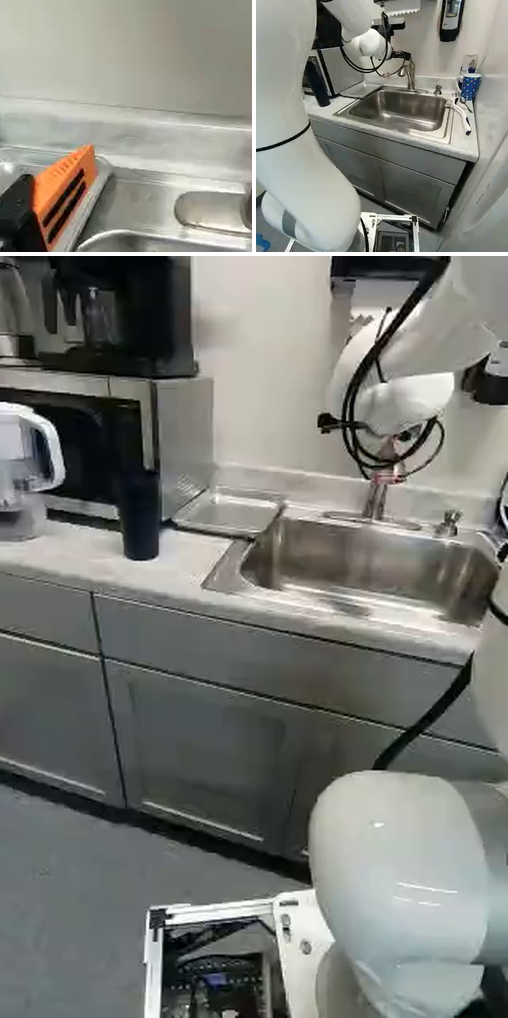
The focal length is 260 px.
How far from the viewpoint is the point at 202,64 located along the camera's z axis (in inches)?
13.40

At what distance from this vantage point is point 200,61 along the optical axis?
338mm

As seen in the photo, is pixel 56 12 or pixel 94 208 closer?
pixel 56 12

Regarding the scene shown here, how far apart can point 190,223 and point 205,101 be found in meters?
0.178

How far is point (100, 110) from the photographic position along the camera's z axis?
0.464 m

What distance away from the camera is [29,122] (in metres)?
0.517

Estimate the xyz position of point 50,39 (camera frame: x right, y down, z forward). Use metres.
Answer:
(-0.106, -0.127, 0.403)

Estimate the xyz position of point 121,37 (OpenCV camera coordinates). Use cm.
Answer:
(-0.7, -12.1, 35.7)

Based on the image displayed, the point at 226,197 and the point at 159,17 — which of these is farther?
the point at 226,197

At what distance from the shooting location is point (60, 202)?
15.5 centimetres

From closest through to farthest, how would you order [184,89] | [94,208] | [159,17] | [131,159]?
[159,17] < [184,89] < [94,208] < [131,159]

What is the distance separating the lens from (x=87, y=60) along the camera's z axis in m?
0.407

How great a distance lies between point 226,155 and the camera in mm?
412

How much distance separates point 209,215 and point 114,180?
168 millimetres

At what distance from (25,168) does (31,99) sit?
0.410 feet

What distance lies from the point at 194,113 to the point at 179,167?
10.5 centimetres

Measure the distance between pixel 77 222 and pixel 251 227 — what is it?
0.244m

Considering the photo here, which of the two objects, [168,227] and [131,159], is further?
[131,159]

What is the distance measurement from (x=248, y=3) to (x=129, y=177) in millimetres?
332

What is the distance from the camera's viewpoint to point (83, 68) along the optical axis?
0.423 metres

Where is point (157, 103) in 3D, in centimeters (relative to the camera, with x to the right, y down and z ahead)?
(5.2, -3.6, 42.2)

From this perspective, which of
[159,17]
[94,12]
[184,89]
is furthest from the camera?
[184,89]

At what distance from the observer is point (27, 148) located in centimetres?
55.7
